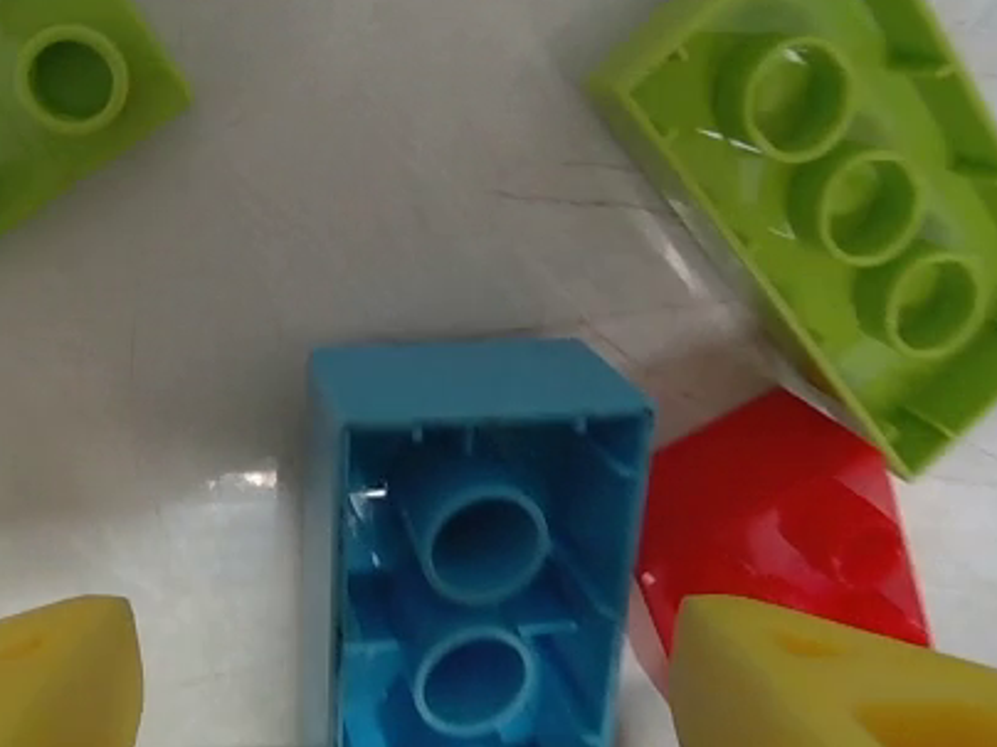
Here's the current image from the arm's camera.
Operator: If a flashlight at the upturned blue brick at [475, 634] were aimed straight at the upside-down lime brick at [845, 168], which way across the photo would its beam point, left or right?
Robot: Right.
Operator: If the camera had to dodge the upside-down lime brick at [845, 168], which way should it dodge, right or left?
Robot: Left.
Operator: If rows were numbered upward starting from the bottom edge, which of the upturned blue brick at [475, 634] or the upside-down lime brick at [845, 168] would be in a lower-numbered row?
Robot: The upturned blue brick.
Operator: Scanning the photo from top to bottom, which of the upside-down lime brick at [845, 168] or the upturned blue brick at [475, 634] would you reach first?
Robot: The upside-down lime brick.
